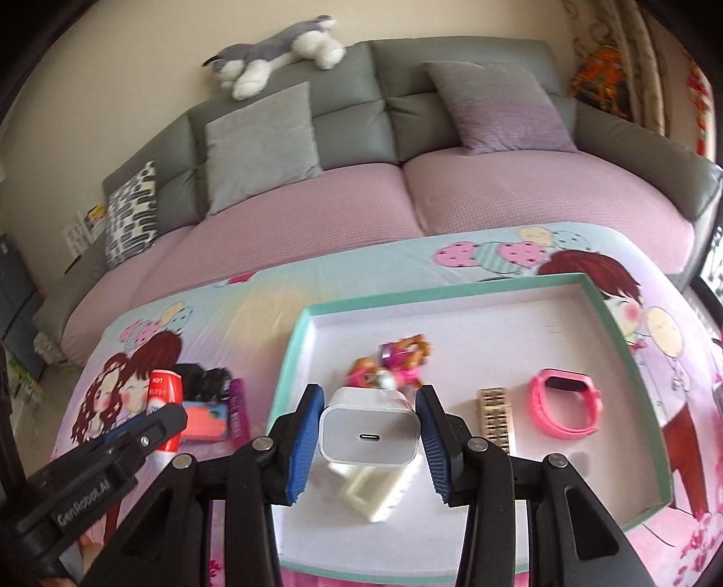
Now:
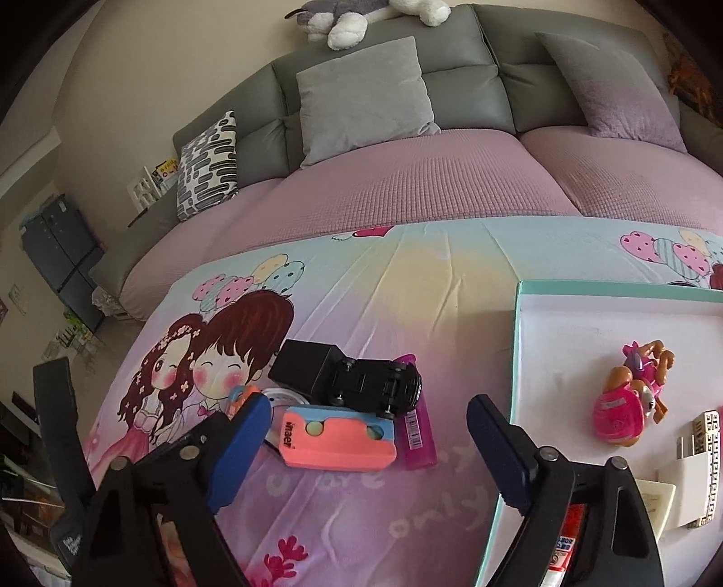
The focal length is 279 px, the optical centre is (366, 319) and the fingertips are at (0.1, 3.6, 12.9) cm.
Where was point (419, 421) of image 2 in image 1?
[239, 408]
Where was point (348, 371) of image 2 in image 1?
[203, 378]
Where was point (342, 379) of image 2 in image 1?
[200, 383]
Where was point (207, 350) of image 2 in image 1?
[130, 378]
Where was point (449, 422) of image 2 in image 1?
[258, 409]
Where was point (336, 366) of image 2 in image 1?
[198, 376]
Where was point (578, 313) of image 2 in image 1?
[362, 323]
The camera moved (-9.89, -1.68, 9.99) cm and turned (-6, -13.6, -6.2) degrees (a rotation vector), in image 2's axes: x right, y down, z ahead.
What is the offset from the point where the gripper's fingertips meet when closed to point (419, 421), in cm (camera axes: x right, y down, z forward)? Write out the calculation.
Match in image 1: (239, 408)
Lens distortion: too large to triangulate
Depth ≈ 16.4 cm
Right of the camera ≈ 3.3 cm
Down from the camera ≈ 6.4 cm
Offset = (right, down, depth) - fingertips = (3.3, 6.4, 16.4) - (0.1, 3.6, 12.9) = (3.2, 2.8, 3.5) cm
Would the fingertips close on that exact spot? no
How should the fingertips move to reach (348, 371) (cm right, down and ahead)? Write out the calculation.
Match in image 1: (203, 378)
Lens distortion: too large to triangulate
Depth ≈ 18.6 cm
Right of the camera = (x - centre x) × depth / focal length = (348 - 366) × 18.6 / 279 = -1.2 cm
Down from the camera = (y - centre y) × depth / focal length = (371 - 319) × 18.6 / 279 = 3.5 cm
Offset = (right, down, depth) - fingertips = (-1.2, 3.5, 18.6) - (0.1, 3.6, 12.9) = (-1.3, -0.1, 5.7) cm
Would the fingertips close on that exact spot? no
